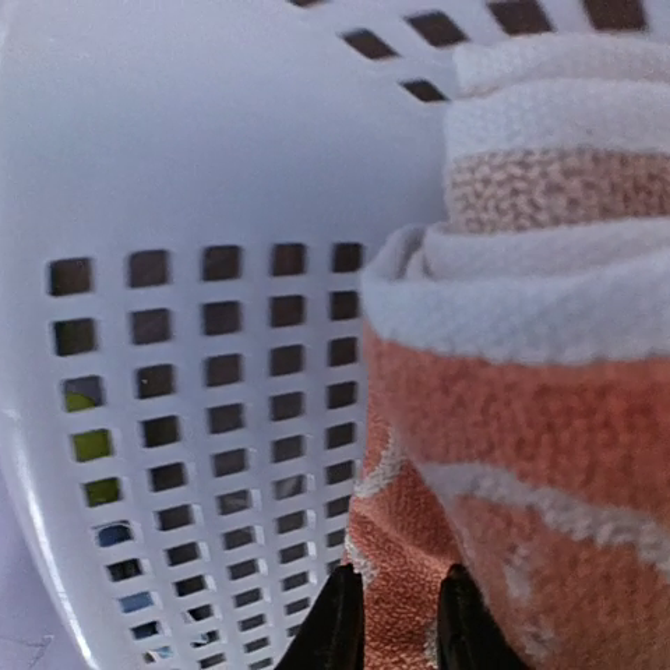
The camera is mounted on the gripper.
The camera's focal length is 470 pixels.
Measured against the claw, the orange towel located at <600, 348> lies right.
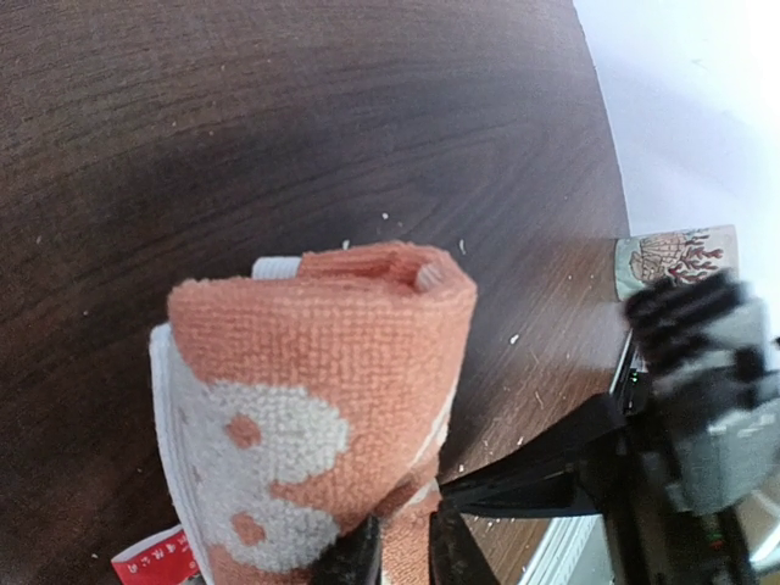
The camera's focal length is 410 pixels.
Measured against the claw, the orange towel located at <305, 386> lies left.
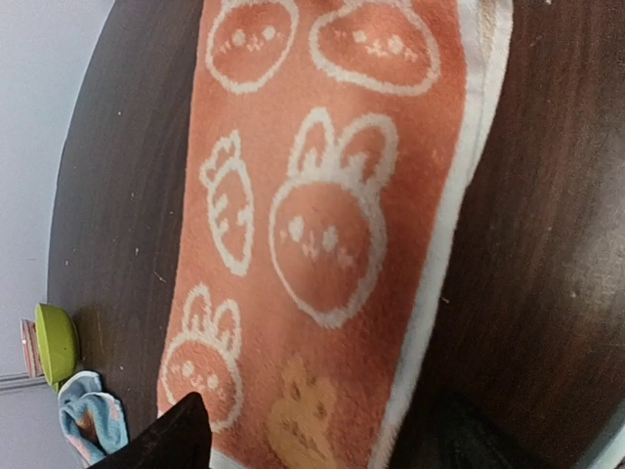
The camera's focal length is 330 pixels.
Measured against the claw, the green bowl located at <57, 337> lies left.
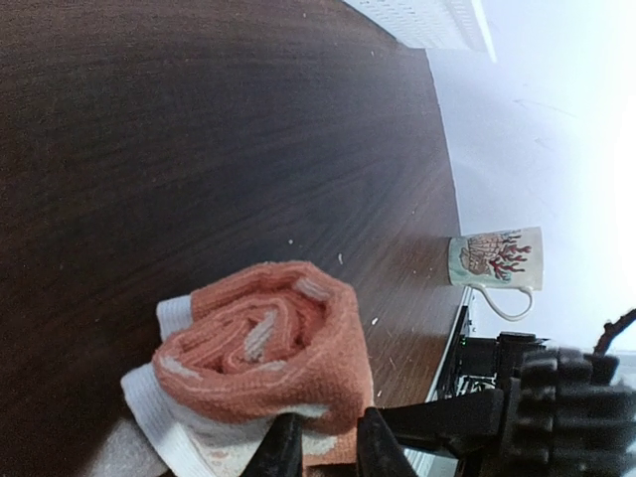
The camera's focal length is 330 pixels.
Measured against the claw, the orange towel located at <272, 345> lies left.
